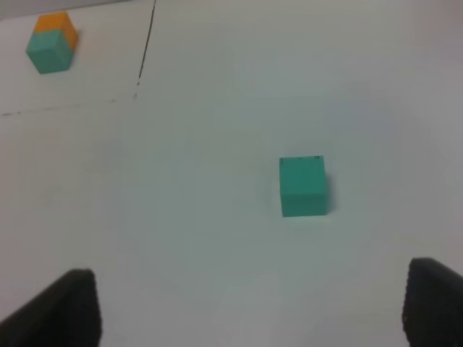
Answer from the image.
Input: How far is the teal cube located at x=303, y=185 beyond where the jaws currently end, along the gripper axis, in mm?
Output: approx. 247 mm
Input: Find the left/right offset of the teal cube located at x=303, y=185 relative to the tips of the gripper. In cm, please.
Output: 6.6 cm right
